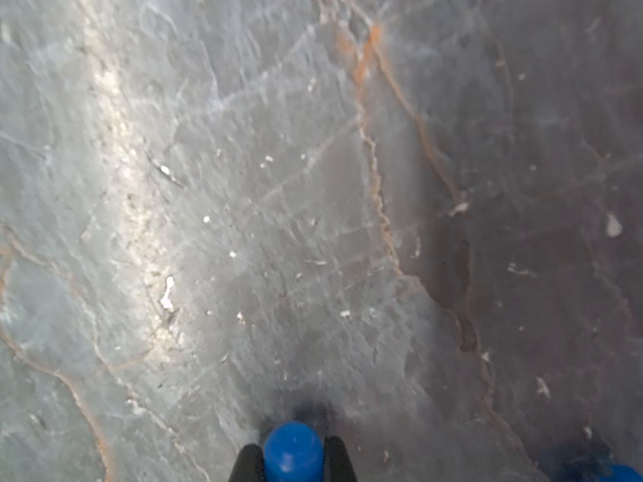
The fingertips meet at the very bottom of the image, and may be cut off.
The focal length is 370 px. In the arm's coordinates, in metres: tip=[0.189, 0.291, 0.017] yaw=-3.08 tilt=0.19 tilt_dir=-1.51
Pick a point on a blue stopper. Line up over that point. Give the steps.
Blue stopper: pixel (293, 481)
Going straight down, the gripper lands at: (284, 475)
Offset right in the image ≈ 0.001 m
Offset up in the image ≈ 0.008 m
Image right, in the arm's axes = (cos(yaw), sin(yaw)) = (cos(-3.08), sin(-3.08)) = (-0.998, -0.062)
Image up, in the arm's axes = (-sin(yaw), cos(yaw)) = (0.062, -0.998)
Move = offset right · image right + offset up · image up = 0.001 · (-0.998, -0.062) + 0.008 · (0.062, -0.998) = (-0.001, -0.008) m
Goal = tip + move = (0.189, 0.291) + (-0.001, -0.008) = (0.188, 0.283) m
Distance to move = √((-0.001)² + (-0.008)²) = 0.008 m
Lined up already (within 0.02 m)? 0.008 < 0.02, so yes
